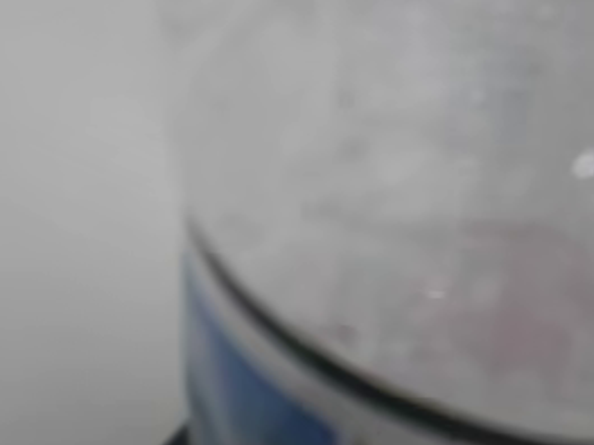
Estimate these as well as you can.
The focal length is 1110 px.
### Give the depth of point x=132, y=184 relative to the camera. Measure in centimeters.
28 centimeters

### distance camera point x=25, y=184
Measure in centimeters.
27 centimeters

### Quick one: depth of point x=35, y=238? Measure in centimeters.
25 centimeters

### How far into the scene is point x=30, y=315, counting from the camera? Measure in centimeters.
23 centimeters

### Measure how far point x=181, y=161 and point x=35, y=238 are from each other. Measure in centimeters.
5 centimeters

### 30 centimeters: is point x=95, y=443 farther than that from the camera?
no

